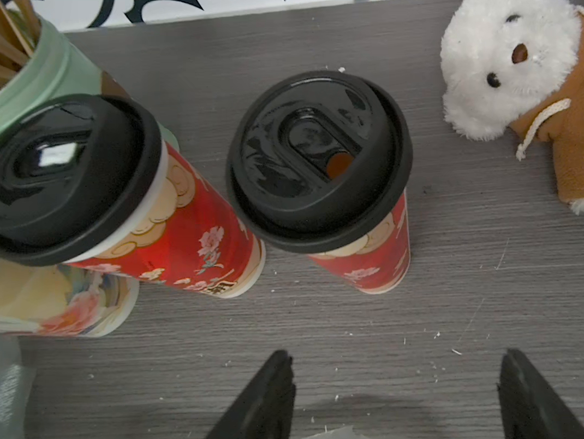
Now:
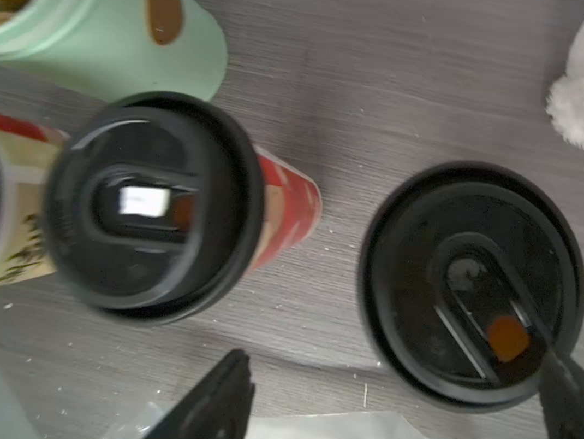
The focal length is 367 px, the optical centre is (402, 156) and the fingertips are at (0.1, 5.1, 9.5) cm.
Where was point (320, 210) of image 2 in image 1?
[262, 253]
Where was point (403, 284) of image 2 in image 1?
[254, 148]
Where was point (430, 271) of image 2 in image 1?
[274, 133]
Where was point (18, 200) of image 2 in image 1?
out of view
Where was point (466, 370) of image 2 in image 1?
[302, 190]
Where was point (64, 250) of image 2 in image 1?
out of view
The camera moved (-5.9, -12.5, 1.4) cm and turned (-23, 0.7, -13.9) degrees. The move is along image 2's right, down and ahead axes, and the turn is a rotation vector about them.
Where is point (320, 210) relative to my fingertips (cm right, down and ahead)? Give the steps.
Same point in image 1: (262, 253)
Lens distortion: small
Without the rotation = (262, 253) rotated by (23, -0.7, 13.9) degrees = (256, 68)
Shift in y = 68 - 210 = -142 px
Pixels from centre = 68 - 156 = -88 px
Depth = (focal length × move down - pixels from centre × move ahead) / shift = (367 × (-12.5) - (-88) × 1.4) / (-142) = (-4587.5 - (-123.2)) / (-142) = -4464.3 / (-142) = 31.4 cm
Right of the camera ≈ -7.1 cm
Down from the camera ≈ 4.3 cm
From the fingertips = (right, down, depth) - fingertips = (-7.1, 4.3, 31.4) - (0.1, 5.1, 9.5) = (-7.2, -0.8, 21.9) cm
Would the fingertips close on that exact spot? no
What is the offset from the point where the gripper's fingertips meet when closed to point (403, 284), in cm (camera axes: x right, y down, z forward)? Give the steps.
Same point in image 1: (254, 148)
Lens distortion: small
Without the rotation = (254, 148) rotated by (23, -0.7, 13.9) degrees = (257, -51)
Shift in y = -51 - 284 = -335 px
Pixels from centre = -51 - 156 = -207 px
Depth = (focal length × move down - pixels from centre × move ahead) / shift = (367 × (-12.5) - (-207) × 1.4) / (-335) = (-4587.5 - (-289.8)) / (-335) = -4297.7 / (-335) = 12.8 cm
Right of the camera ≈ 0.0 cm
Down from the camera ≈ 4.1 cm
From the fingertips = (right, down, depth) - fingertips = (0.0, 4.1, 12.8) - (0.1, 5.1, 9.5) = (-0.1, -1.0, 3.3) cm
Would the fingertips close on that exact spot? no
